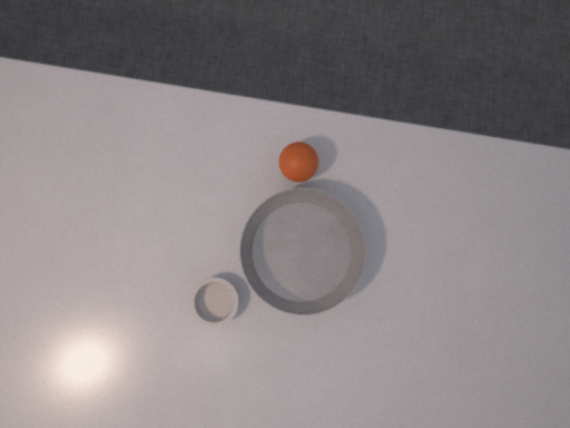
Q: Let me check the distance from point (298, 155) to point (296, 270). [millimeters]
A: ~123 mm
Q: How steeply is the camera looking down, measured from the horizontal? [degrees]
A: ~83 deg
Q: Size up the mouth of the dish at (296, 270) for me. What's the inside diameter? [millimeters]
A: ~126 mm
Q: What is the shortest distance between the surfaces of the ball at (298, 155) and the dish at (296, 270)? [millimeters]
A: ~10 mm
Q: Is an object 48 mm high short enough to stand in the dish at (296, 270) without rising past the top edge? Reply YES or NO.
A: NO
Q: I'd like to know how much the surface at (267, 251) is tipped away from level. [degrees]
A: ~0 deg
